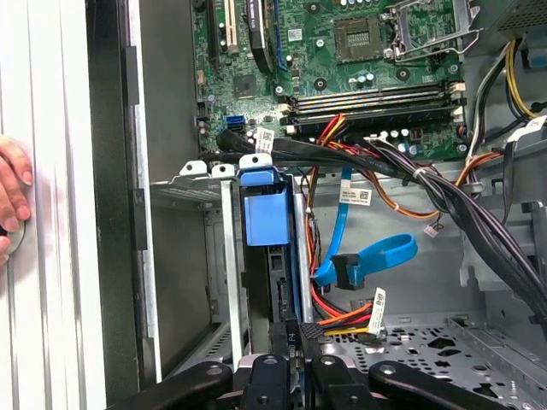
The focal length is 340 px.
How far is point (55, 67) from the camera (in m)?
0.375
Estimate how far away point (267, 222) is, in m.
0.176
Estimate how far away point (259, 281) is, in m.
0.180
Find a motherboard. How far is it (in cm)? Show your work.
Position in the image: (284, 66)
Edge pixels: (197, 80), (461, 80)
Size in the image = 461 - 197 = 264 px
True size: about 24.1 cm
Depth = focal length * true size / size in the image = 340 * 24.1 / 264 = 31.0 cm
